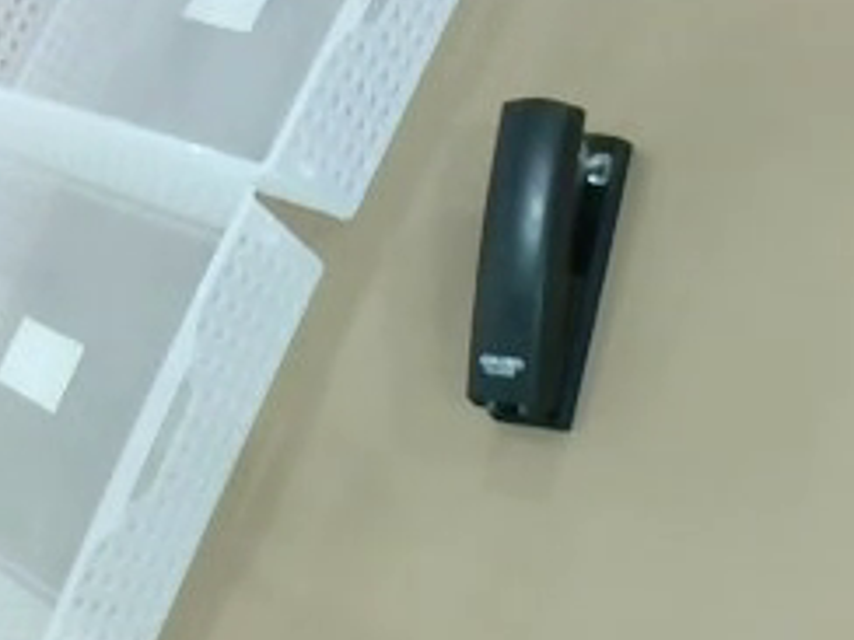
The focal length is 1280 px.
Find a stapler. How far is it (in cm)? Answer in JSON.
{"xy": [540, 260], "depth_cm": 44.7}
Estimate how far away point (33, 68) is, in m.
0.674
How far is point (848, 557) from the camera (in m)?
0.415
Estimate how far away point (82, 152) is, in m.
0.570
